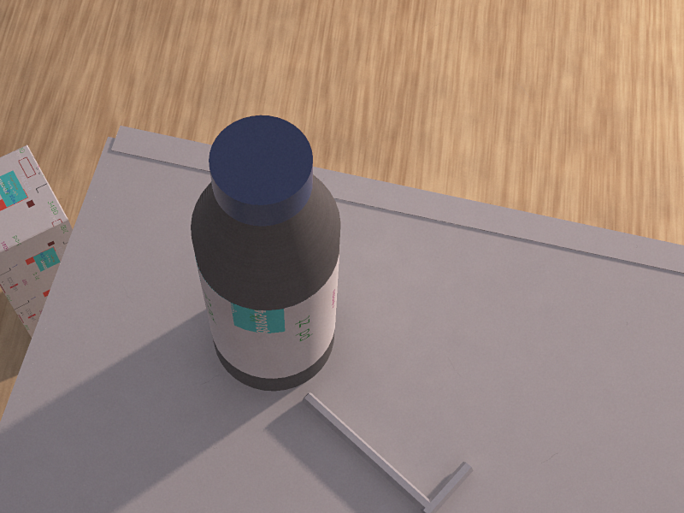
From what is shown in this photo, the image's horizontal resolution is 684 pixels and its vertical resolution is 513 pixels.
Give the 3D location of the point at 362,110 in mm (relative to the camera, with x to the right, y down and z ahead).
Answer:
(21, -145, 1098)

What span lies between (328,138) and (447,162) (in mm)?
119

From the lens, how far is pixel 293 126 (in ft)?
1.058

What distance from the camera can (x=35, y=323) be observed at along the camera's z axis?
90.3 cm

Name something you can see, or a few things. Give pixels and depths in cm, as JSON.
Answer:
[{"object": "hex key", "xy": [386, 466], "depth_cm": 41.3}]

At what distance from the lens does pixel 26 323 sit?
0.894 meters

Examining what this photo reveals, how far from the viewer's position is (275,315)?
0.360 m

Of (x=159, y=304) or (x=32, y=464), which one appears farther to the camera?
(x=159, y=304)

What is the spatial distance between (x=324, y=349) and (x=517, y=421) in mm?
81

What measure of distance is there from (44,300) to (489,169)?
1.453ft

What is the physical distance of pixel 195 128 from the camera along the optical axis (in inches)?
42.64

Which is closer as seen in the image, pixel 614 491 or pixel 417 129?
pixel 614 491

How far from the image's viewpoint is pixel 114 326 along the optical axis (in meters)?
0.439

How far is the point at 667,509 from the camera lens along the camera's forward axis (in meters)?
0.414

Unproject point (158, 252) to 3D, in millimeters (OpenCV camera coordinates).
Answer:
(-75, -2, 454)

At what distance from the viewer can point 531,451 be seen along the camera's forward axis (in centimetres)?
42.2

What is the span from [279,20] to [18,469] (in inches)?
31.52

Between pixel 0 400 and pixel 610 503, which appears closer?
pixel 610 503
